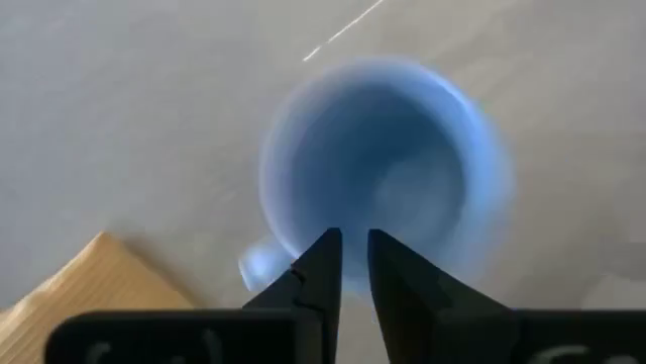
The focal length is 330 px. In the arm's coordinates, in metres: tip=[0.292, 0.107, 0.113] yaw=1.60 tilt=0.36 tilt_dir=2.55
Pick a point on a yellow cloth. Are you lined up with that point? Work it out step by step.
Yellow cloth: pixel (106, 281)
Spot straight below the gripper: (301, 200)
Gap right in the picture ≈ -0.125 m
Gap up in the picture ≈ -0.044 m
Picture right, in the arm's axes = (cos(yaw), sin(yaw)) = (cos(1.60), sin(1.60)) = (-0.029, 1.000)
Picture up, in the arm's axes = (-sin(yaw), cos(yaw)) = (-1.000, -0.029)
Move = gap right × picture right + gap up × picture up = -0.125 × (-0.029, 1.000) + (-0.044) × (-1.000, -0.029) = (0.048, -0.124) m
New position = tip + move = (0.292, 0.107) + (0.048, -0.124) = (0.340, -0.017) m
Distance to move = √(0.048² + (-0.124)²) = 0.133 m
Lined up (within 0.02 m)? 0.133 ≥ 0.02, so no
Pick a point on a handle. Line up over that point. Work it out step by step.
Handle: pixel (265, 261)
Spot straight below the gripper: (301, 200)
Gap right in the picture ≈ -0.026 m
Gap up in the picture ≈ -0.044 m
Picture right, in the arm's axes = (cos(yaw), sin(yaw)) = (cos(1.60), sin(1.60)) = (-0.029, 1.000)
Picture up, in the arm's axes = (-sin(yaw), cos(yaw)) = (-1.000, -0.029)
Move = gap right × picture right + gap up × picture up = -0.026 × (-0.029, 1.000) + (-0.044) × (-1.000, -0.029) = (0.045, -0.025) m
New position = tip + move = (0.292, 0.107) + (0.045, -0.025) = (0.337, 0.082) m
Distance to move = √(0.045² + (-0.025)²) = 0.051 m
Lined up to begin with (within 0.02 m)? 0.051 ≥ 0.02, so no
